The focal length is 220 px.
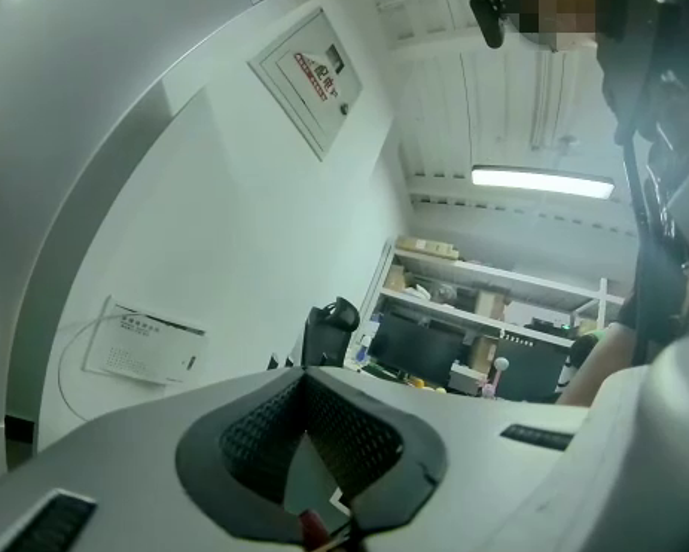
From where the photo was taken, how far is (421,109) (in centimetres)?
167.7

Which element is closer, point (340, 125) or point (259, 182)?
point (259, 182)

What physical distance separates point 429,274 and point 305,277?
1885mm

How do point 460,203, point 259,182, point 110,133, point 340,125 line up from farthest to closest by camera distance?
point 460,203 → point 340,125 → point 259,182 → point 110,133

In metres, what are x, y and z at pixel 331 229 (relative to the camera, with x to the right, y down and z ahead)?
(-0.061, -0.219, 1.051)

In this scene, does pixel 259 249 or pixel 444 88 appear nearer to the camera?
pixel 259 249

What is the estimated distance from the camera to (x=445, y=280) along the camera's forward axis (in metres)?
2.49

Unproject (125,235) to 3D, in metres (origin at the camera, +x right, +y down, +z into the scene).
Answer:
(-0.501, -0.083, 0.368)

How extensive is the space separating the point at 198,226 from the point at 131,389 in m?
0.52

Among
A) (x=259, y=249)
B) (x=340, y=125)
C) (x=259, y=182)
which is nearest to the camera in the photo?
(x=259, y=182)

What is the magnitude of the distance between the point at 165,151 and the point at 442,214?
301.1 centimetres

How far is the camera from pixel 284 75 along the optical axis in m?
0.58

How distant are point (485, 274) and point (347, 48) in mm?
1990

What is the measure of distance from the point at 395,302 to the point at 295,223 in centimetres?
190.3

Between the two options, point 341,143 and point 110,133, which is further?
point 341,143

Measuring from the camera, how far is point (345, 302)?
129.7 centimetres

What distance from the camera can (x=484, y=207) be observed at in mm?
2624

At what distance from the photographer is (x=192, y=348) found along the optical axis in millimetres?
570

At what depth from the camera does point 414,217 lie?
2950mm

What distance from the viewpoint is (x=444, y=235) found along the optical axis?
2830 millimetres

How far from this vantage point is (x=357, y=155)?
42.76 inches

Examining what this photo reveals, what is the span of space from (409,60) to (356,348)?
2.20 m

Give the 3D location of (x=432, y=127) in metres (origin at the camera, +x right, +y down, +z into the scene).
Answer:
(0.877, -1.372, 1.834)
